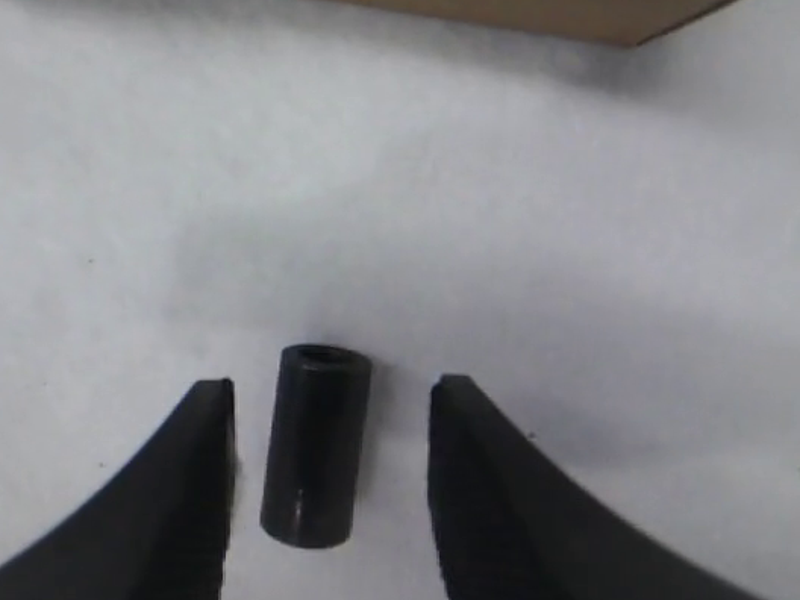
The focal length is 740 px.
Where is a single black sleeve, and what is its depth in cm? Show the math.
Pixel: (315, 447)
Edges: (302, 548), (329, 345)
Size in the image = sqrt((329 - 302)**2 + (548 - 345)**2) = 205 px
True size ~ 3.8 cm
Distance = focal length * true size / size in the image = 740 * 3.8 / 205 = 13.7 cm
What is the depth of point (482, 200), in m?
0.15
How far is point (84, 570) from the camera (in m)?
0.07
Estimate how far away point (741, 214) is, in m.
0.15
